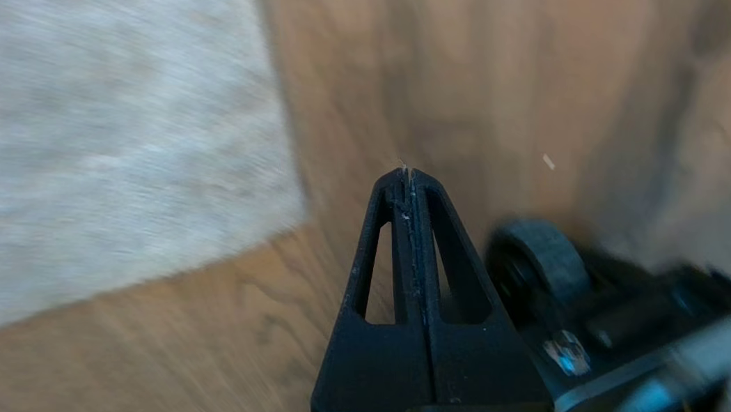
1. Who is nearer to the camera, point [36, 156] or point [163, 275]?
point [36, 156]
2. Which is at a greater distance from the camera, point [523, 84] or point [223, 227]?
point [523, 84]
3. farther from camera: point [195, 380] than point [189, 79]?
yes
